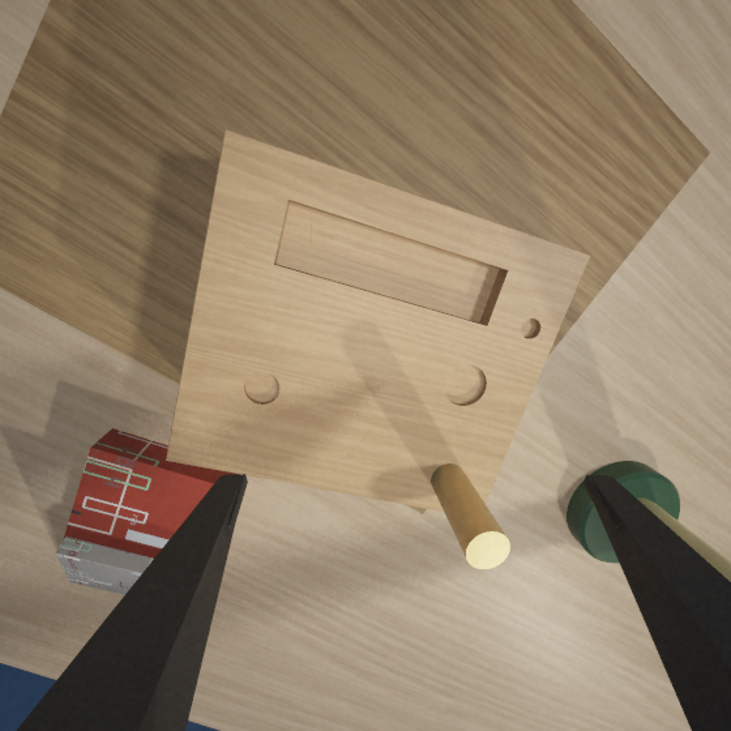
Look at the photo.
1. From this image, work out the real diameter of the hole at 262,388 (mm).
17 mm
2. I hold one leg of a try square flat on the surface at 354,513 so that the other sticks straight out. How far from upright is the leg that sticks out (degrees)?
0 deg
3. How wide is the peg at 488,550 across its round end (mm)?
20 mm
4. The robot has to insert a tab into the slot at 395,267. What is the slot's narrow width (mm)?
29 mm
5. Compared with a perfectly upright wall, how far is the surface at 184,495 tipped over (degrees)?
90 deg
